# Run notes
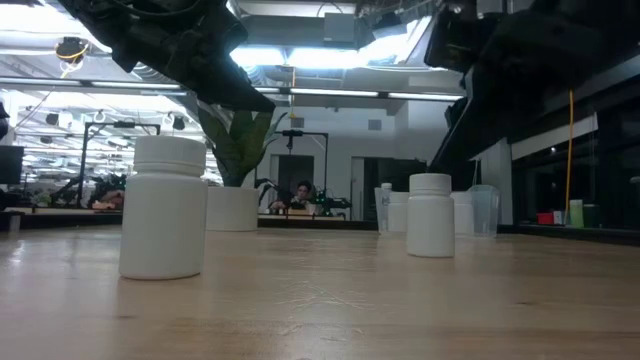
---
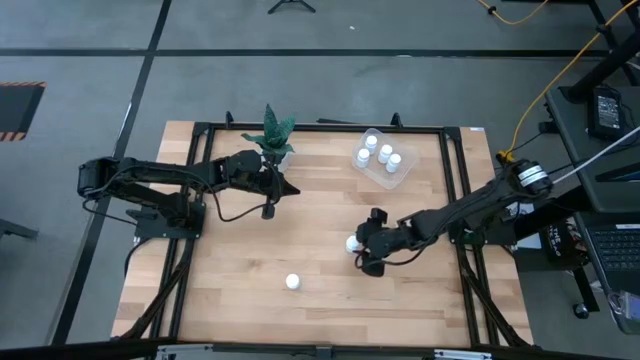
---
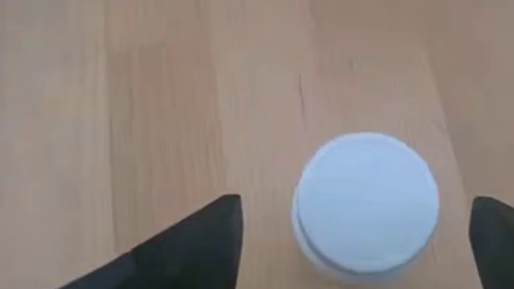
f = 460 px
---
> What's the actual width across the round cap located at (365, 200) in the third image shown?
Best guess: 3.4 cm.
